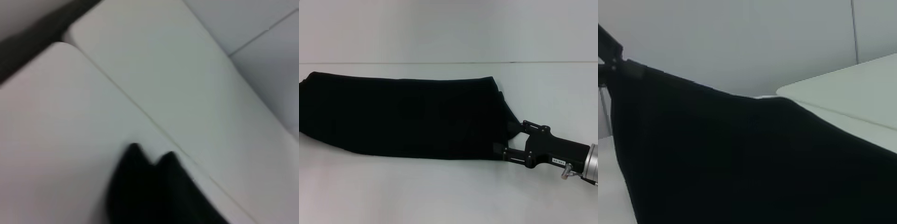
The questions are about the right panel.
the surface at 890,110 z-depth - 0.716 m
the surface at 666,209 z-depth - 0.533 m
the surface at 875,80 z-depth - 0.862 m
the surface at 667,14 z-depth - 0.858 m
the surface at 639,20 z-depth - 0.845 m
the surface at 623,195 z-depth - 0.600 m
